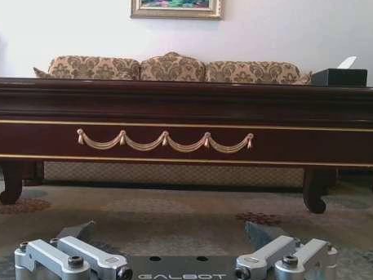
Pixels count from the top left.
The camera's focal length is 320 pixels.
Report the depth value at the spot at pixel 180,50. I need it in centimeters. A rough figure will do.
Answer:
Roughly 290 cm.
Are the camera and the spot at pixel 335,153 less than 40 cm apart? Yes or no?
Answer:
No.
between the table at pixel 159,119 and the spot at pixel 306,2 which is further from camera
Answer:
The spot at pixel 306,2.
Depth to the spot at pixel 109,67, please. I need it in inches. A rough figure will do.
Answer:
Roughly 100 in.
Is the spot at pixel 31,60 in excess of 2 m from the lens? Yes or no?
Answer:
Yes.
